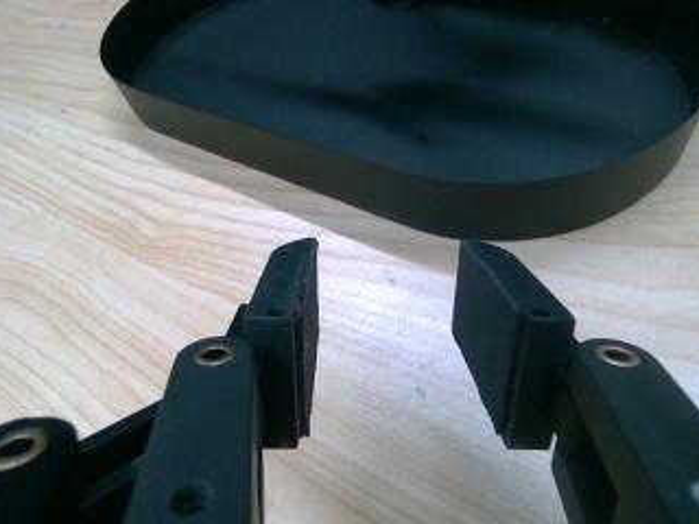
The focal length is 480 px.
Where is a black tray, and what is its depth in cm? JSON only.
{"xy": [490, 118], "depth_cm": 20.2}
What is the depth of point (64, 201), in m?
0.23
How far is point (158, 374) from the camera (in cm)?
16.3
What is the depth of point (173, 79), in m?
0.27
